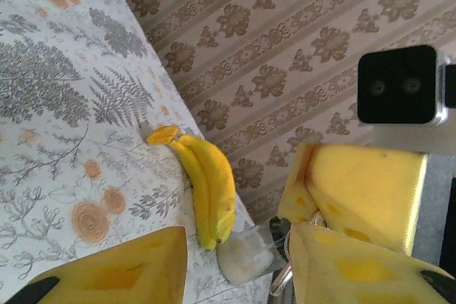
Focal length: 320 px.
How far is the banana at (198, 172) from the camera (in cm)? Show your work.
Physical span ~ 15.8 cm
Edges: (174, 126), (230, 233)
Span in the image = sqrt((230 - 174)**2 + (233 - 126)**2) = 121 px
Distance from the camera = focal length * physical span / span in the image = 320 * 15.8 / 121 = 41.8 cm
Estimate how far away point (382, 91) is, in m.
0.17
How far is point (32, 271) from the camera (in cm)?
21.9
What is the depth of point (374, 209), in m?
0.10
